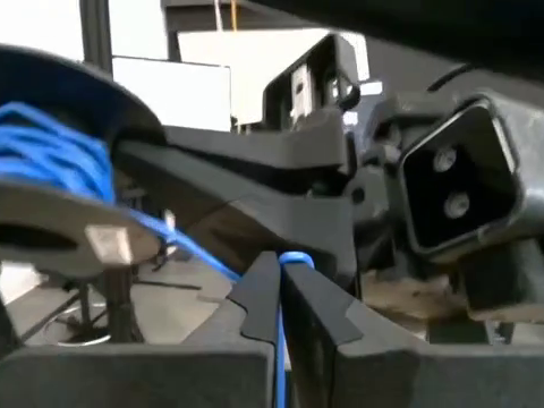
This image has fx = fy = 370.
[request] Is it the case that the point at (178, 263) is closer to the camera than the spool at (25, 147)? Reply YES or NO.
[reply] NO
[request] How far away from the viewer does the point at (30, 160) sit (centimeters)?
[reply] Close to 8.2 cm.
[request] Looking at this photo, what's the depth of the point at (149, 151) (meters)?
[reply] That's 0.107 m.
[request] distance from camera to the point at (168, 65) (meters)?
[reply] Looks like 2.720 m.
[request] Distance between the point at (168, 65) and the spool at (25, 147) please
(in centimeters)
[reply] Best guess: 292.8 cm.
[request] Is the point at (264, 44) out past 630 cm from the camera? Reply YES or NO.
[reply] NO
